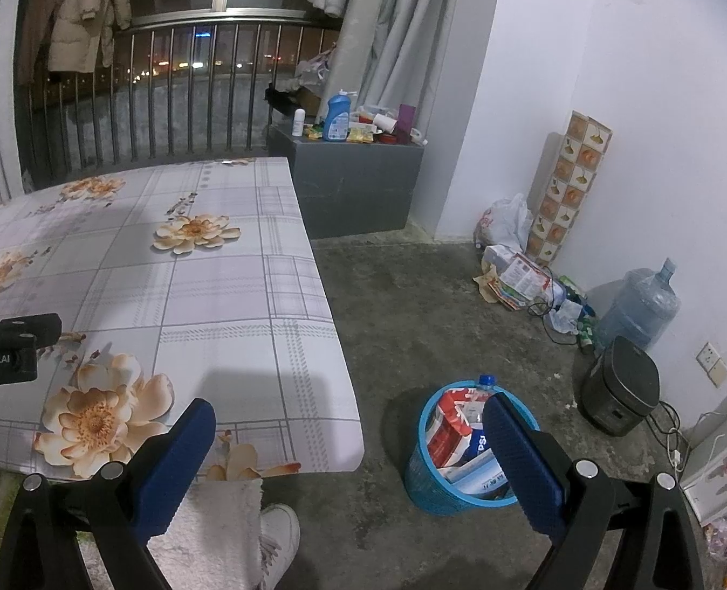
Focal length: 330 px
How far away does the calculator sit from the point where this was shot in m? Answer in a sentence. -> No calculator in view, so I can't say.
